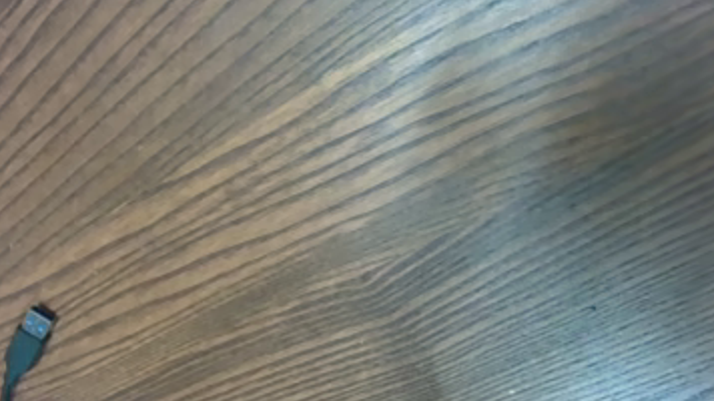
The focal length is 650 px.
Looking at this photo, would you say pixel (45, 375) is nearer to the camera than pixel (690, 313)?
no
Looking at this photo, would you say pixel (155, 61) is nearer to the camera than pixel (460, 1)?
no
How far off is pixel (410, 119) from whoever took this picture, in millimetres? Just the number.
236
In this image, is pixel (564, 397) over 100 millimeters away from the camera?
yes
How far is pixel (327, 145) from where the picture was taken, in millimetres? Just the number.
249
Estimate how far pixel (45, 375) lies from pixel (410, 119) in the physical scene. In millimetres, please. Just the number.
233
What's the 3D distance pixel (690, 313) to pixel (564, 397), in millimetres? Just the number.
58
